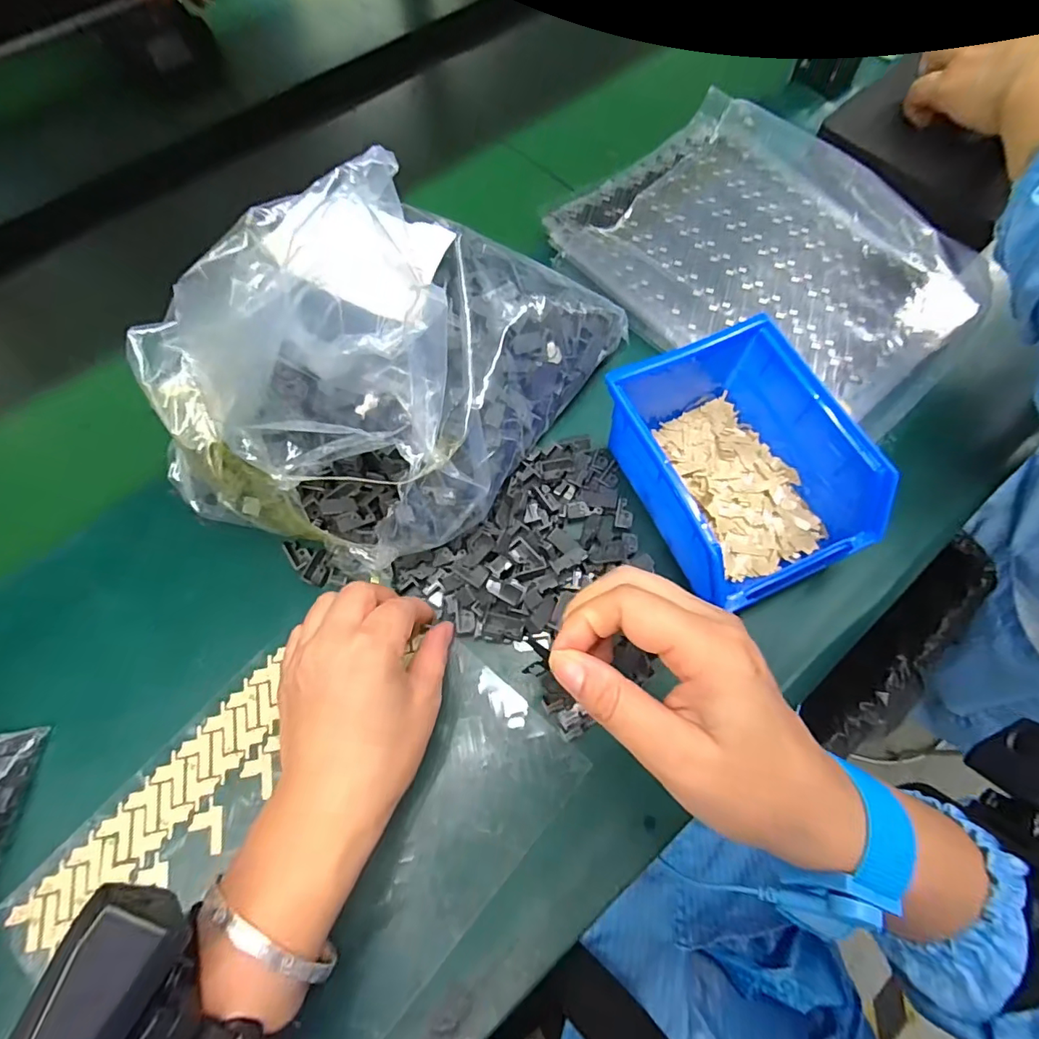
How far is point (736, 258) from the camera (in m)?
0.38
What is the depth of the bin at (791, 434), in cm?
30.0
